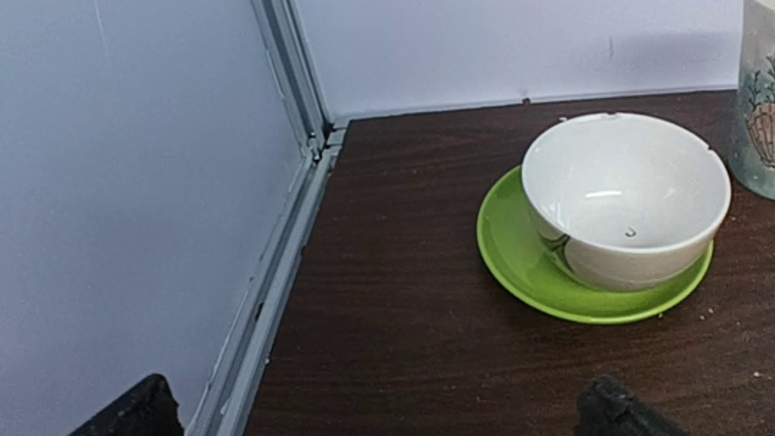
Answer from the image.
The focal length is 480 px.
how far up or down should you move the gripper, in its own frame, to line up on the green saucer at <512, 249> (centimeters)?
8 cm down
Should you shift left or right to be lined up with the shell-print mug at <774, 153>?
right
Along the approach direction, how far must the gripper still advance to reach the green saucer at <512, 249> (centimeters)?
17 cm
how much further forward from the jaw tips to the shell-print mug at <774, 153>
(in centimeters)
17 cm
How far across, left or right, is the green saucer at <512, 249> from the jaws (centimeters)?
8 cm right
